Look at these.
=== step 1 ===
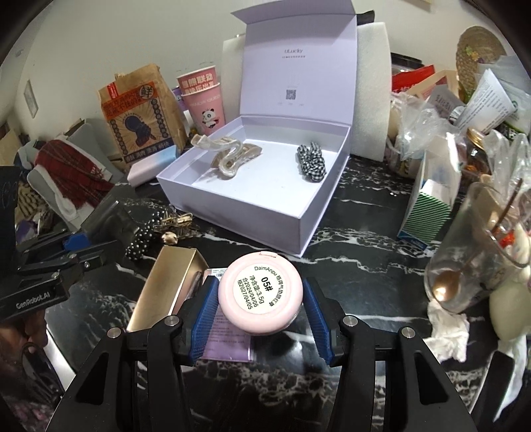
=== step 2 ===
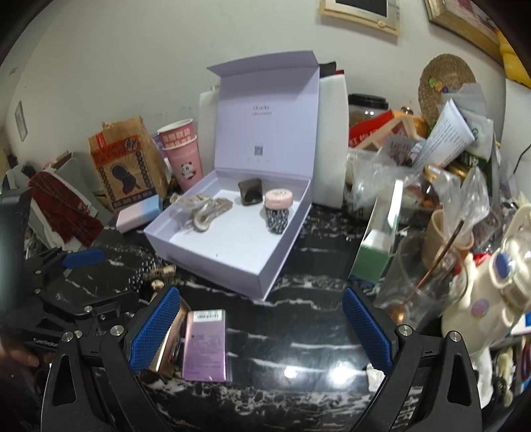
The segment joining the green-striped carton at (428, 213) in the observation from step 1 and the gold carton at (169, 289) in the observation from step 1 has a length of 26.1 centimetres.
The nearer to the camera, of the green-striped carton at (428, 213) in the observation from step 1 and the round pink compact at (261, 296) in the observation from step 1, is the round pink compact.
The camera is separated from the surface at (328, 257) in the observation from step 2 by 29.7 centimetres.
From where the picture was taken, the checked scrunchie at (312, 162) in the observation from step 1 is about 27.9 centimetres away.
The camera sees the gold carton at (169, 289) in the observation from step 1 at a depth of 16.6 centimetres.
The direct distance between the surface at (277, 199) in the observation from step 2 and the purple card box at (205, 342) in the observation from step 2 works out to 24.2 centimetres.
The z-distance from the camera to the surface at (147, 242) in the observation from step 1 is 24.4 centimetres.
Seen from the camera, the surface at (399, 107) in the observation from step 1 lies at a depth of 18.9 centimetres.
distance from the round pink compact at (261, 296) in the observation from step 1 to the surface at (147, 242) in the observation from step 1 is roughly 20.8 centimetres
